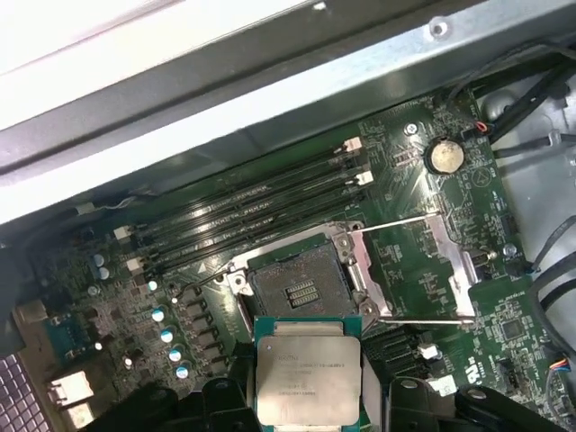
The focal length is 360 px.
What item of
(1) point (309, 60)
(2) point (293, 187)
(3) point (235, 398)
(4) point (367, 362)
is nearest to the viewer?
(1) point (309, 60)

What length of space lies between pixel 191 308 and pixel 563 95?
0.283 m

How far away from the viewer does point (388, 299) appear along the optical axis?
23.6cm

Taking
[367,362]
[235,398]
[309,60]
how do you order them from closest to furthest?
[309,60]
[235,398]
[367,362]

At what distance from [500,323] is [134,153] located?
0.825 feet

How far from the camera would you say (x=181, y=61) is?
0.075 m

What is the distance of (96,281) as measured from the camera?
9.39 inches

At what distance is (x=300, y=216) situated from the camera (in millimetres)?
229

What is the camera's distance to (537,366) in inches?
9.41

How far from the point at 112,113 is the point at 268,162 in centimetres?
15.3

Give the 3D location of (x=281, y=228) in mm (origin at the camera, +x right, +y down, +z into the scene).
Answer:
(-3, 4, 230)

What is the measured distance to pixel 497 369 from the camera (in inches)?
9.42

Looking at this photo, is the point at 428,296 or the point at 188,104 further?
the point at 428,296

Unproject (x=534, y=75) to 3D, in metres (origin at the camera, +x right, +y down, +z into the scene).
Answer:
(0.164, -0.097, 0.233)

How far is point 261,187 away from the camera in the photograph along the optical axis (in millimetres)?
228

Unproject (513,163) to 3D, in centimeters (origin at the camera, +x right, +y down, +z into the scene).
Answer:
(15.5, -4.0, 24.1)

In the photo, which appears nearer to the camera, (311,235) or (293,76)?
(293,76)

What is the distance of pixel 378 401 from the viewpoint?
116 millimetres

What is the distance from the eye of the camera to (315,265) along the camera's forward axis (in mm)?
231

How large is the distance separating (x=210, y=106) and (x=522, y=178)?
24.2 centimetres

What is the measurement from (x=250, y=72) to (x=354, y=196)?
6.12 inches

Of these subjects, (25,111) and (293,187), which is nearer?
(25,111)
